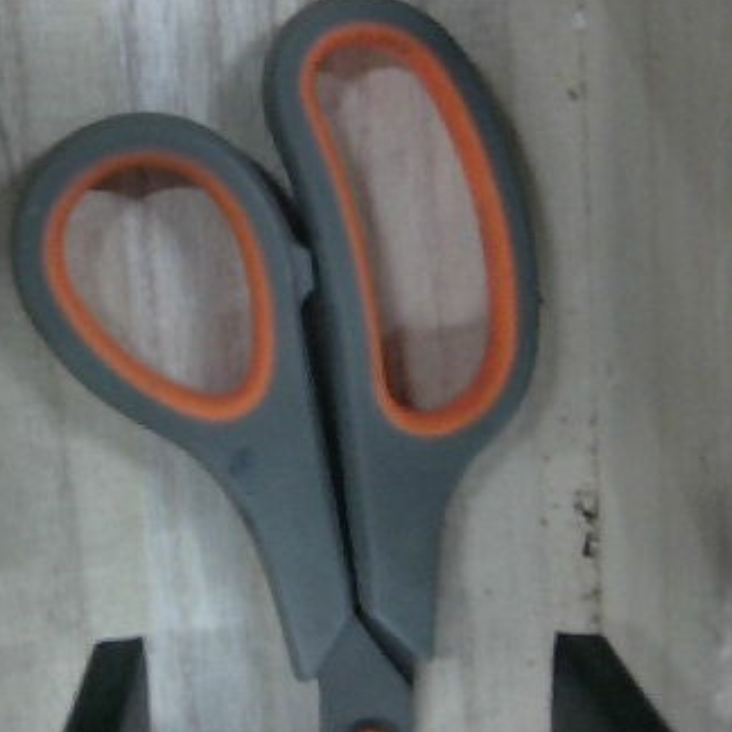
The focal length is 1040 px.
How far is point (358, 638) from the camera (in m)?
0.166
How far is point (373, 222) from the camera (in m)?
0.166
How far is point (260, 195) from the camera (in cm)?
15.5
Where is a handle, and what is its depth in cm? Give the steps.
Position in the image: (403, 452)
Edge pixels: (326, 338), (537, 298)
Size in pixels = √((537 − 326)² + (338 − 298)²) = 215 px
Real size ≈ 3.4 cm
Depth = focal length × real size ÷ size in pixels = 1040 × 3.4 ÷ 215 = 16.4 cm
